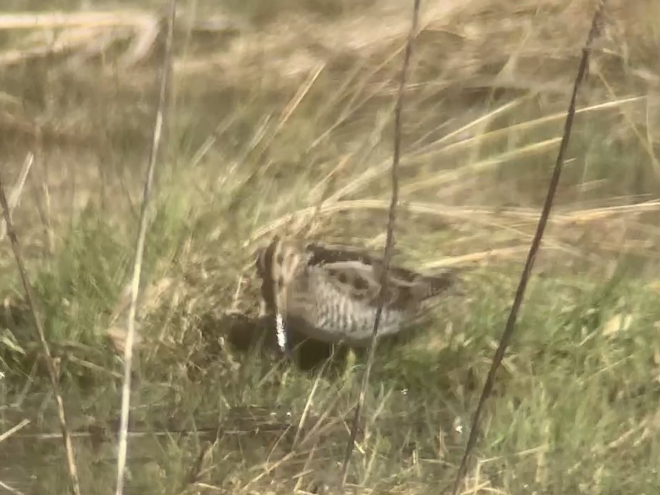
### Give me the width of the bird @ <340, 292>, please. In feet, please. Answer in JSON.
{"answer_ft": 0.3}

